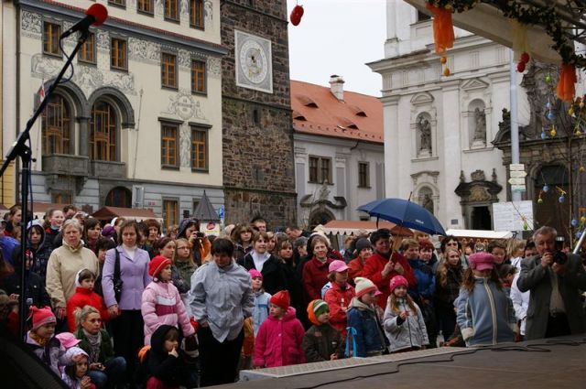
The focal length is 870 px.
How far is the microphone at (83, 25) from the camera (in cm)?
550.0
